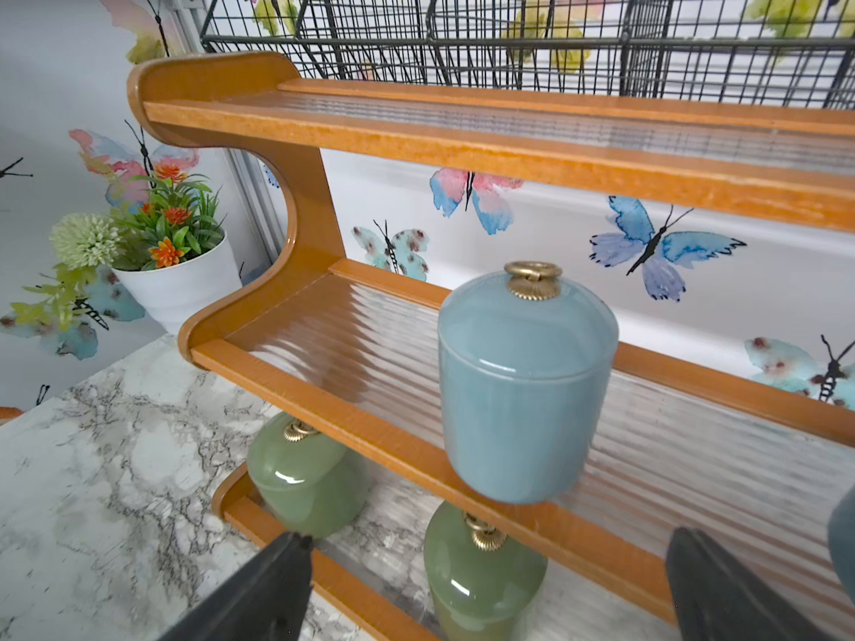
To point right at the pale blue canister located at (528, 332), the image-frame shift for the gripper is up.
Projected onto the approach axis, the distance from the fingertips to the pale blue canister located at (528, 332) comes to 6 cm.
Right now, the green jar located at (309, 476) is 21 cm from the gripper tips.
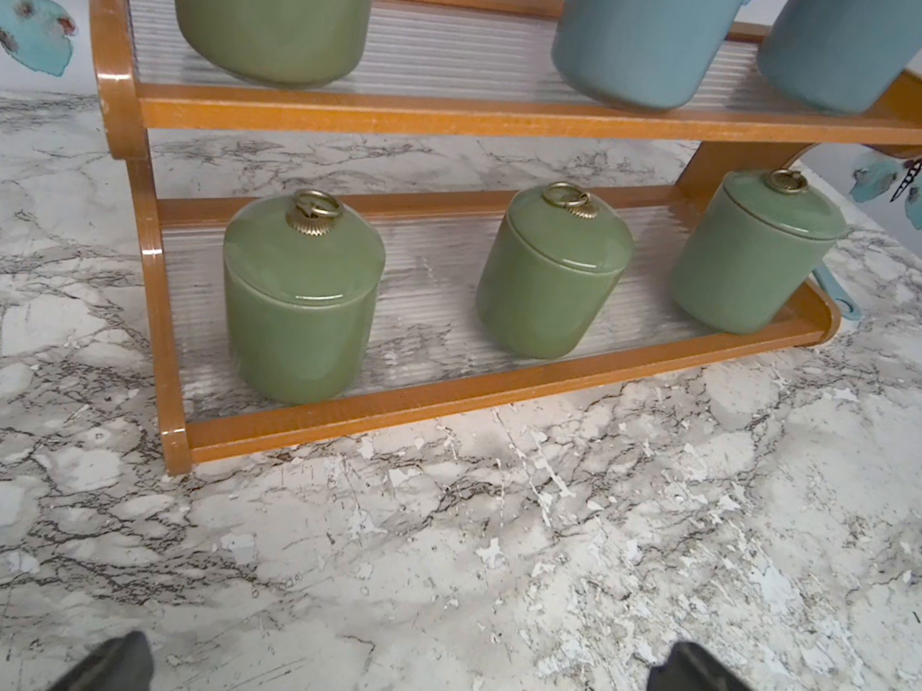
Projected onto the approach axis, the distance from the fingertips to the green canister located at (767, 230) comes to 28 cm.
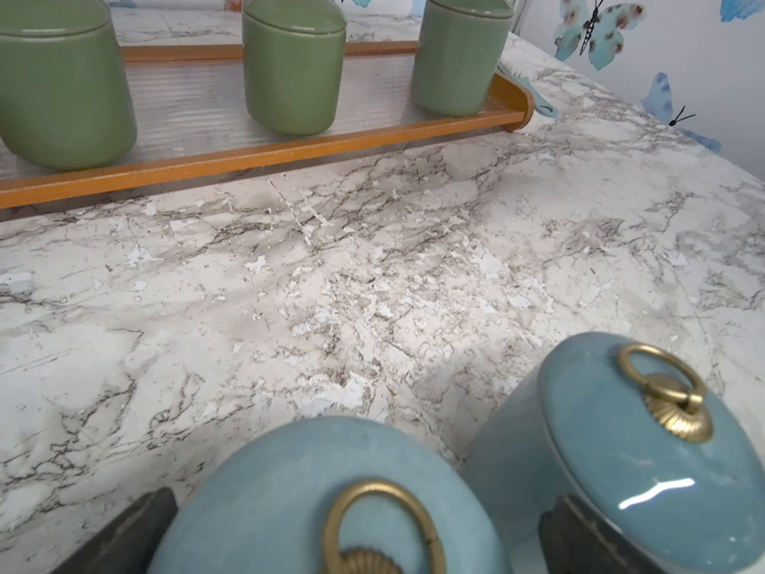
Projected onto the approach axis, the distance from the fingertips to the green canister located at (32, 32) comes to 16 cm.
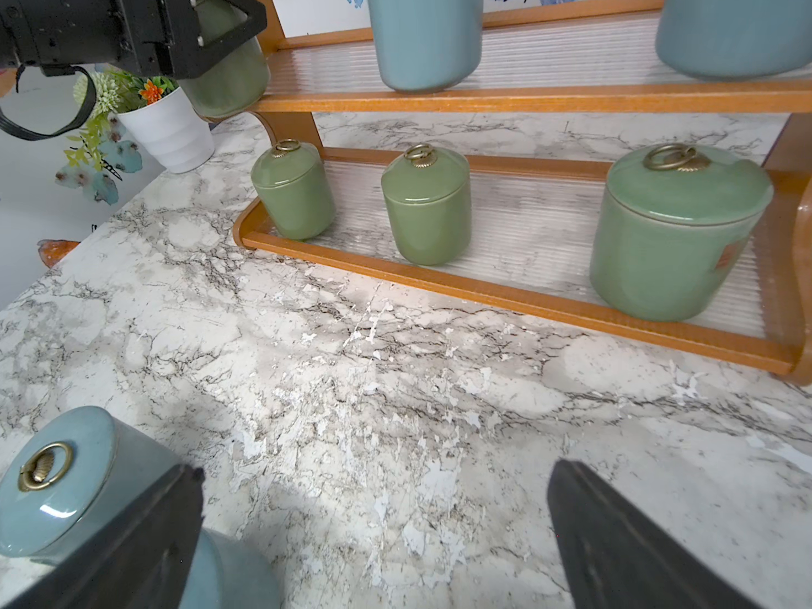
Projected onto the approach axis, the distance from the fingertips to the green tea canister located at (685, 198) comes to 14 cm.
